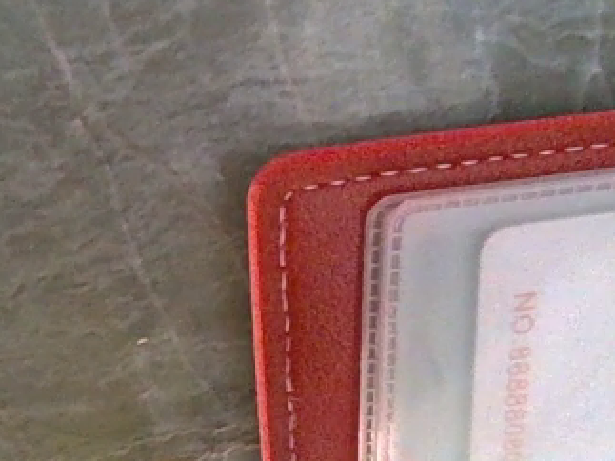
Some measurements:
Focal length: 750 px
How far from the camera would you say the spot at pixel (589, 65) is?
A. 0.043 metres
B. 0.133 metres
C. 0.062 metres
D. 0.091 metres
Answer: D.
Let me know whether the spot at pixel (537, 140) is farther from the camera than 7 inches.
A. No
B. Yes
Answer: A.
